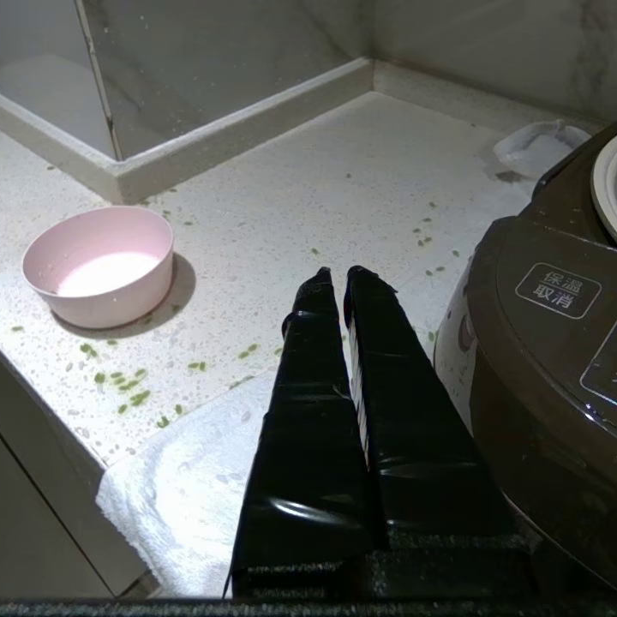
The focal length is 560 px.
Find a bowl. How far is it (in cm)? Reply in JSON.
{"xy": [98, 260], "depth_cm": 50.7}
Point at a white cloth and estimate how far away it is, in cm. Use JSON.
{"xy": [170, 491], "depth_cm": 33.9}
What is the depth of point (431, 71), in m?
0.736
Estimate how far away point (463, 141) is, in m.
0.673
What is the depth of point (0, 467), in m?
0.663
